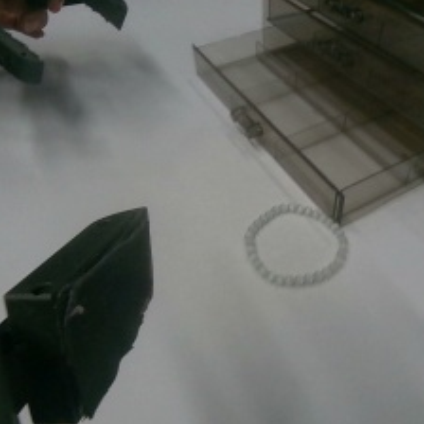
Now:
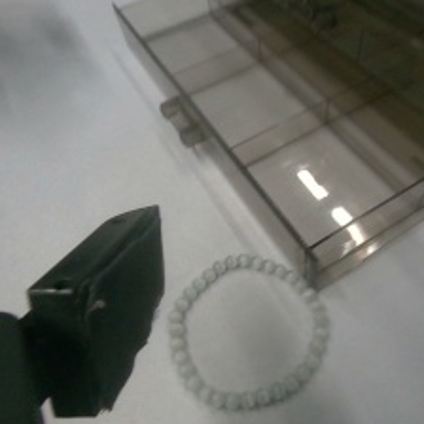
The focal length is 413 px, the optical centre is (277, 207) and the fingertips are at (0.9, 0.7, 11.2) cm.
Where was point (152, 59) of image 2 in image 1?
[224, 81]
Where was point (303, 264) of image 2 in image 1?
[334, 202]
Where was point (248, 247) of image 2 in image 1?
[293, 200]
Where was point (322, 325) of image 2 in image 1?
[345, 243]
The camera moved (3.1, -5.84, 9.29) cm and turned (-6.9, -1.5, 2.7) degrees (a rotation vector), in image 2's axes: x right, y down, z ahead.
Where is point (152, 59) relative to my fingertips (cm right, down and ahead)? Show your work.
Match in image 1: (224, 81)
Lens distortion: small
With the camera's turn undone = (224, 81) rotated by (6.9, 1.5, -2.7) degrees = (225, 27)
Shift in x = 225 - 152 = 73 px
Pixels from centre = 225 - 277 = -52 px
Depth = (focal length * move right - pixels from centre * move ahead) / shift = (413 * 3.1 - (-52) * 9.29) / 73 = (1280.3 - (-483.08)) / 73 = 1763.38 / 73 = 24.2 cm
Right of the camera = (x - centre x) * depth / focal length = (152 - 277) * 24.2 / 413 = -7.3 cm
Down from the camera = (y - centre y) * depth / focal length = (59 - 207) * 24.2 / 413 = -8.7 cm
From the fingertips = (right, down, depth) - fingertips = (-7.3, -8.7, 24.2) - (0.9, 0.7, 11.2) = (-8.2, -9.4, 13.0) cm
Between the fingers? no
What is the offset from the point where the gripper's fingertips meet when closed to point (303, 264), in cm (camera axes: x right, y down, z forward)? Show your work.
Match in image 1: (334, 202)
Lens distortion: small
With the camera's turn undone = (334, 202) rotated by (6.9, 1.5, -2.7) degrees = (344, 149)
Shift in y = 149 - 264 = -115 px
Pixels from centre = 149 - 207 = -58 px
Depth = (focal length * move down - pixels from centre * move ahead) / shift = (413 * (-5.84) - (-58) * 9.29) / (-115) = (-2411.92 - (-538.82)) / (-115) = -1873.1 / (-115) = 16.3 cm
Right of the camera = (x - centre x) * depth / focal length = (303 - 277) * 16.3 / 413 = 1.0 cm
Down from the camera = (y - centre y) * depth / focal length = (264 - 207) * 16.3 / 413 = 2.2 cm
From the fingertips = (right, down, depth) - fingertips = (1.0, 2.2, 16.3) - (0.9, 0.7, 11.2) = (0.1, 1.5, 5.1) cm
Between the fingers? no
